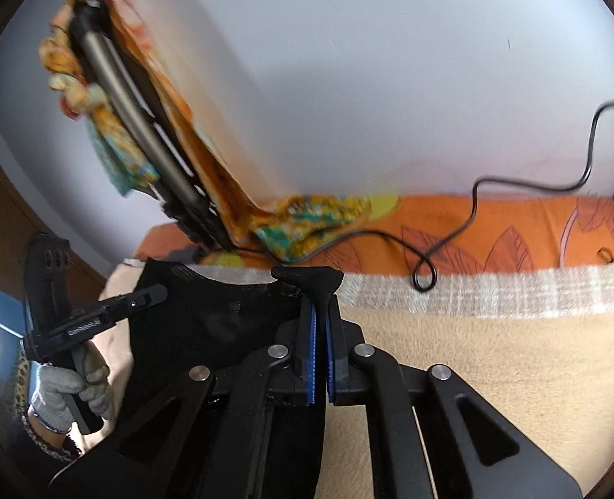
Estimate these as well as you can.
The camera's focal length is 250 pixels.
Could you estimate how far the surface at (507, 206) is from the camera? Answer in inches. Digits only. 5.8
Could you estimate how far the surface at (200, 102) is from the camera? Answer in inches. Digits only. 6.3
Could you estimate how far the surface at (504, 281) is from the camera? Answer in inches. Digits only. 4.7
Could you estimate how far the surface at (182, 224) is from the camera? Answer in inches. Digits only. 9.7
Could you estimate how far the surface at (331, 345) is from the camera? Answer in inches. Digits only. 3.2
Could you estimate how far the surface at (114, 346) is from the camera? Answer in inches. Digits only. 9.6
